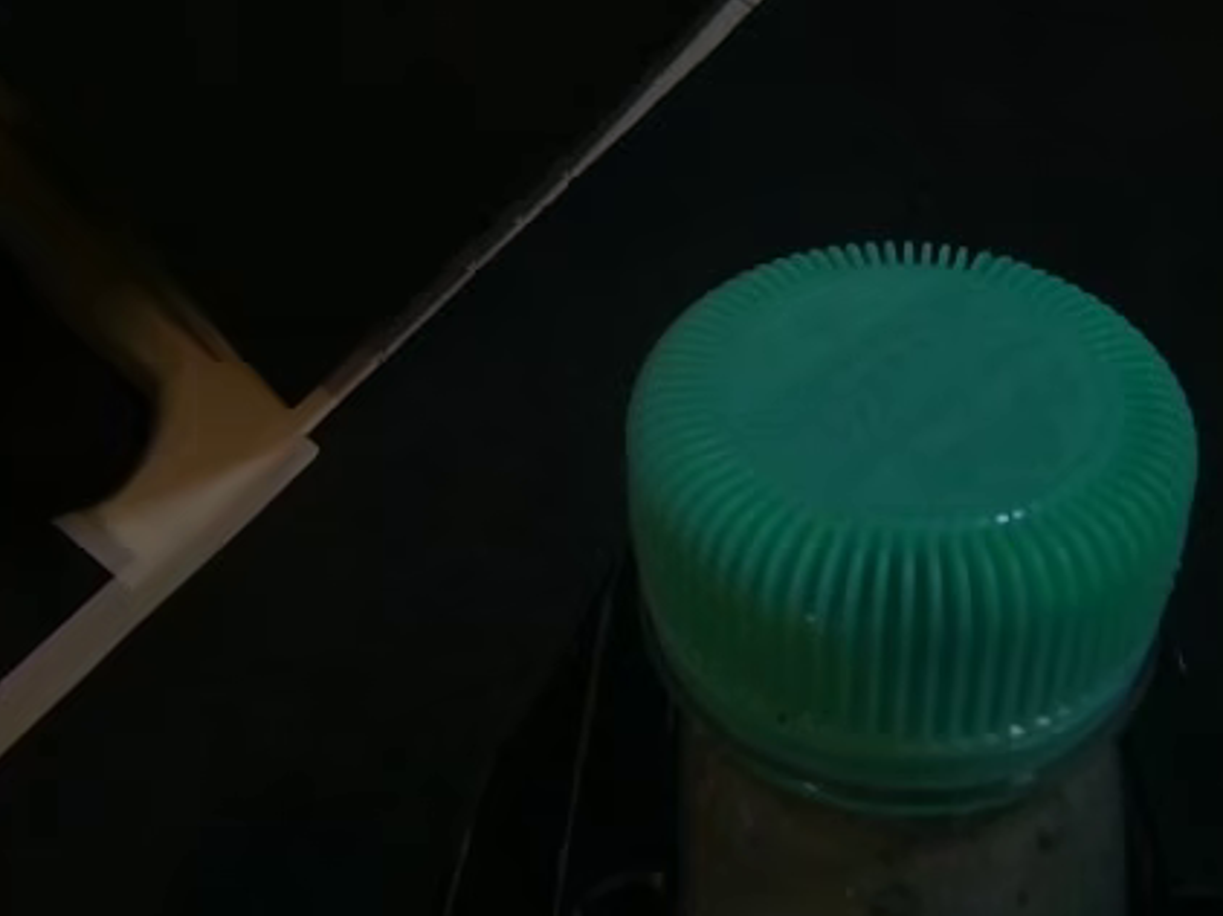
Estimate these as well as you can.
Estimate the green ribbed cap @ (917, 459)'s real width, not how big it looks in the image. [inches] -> It's about 1.2 in across.
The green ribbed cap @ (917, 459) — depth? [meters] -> Approximately 0.065 m.
